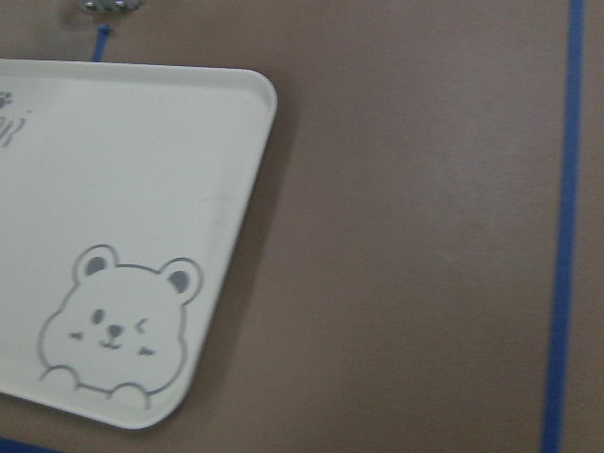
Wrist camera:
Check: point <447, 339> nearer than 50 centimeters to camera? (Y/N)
Y
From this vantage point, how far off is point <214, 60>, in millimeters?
around 375 millimeters
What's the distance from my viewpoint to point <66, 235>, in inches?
around 13 inches
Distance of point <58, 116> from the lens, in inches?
around 15 inches
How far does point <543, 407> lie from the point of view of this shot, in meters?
around 0.25 meters
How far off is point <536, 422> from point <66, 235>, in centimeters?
around 35 centimeters
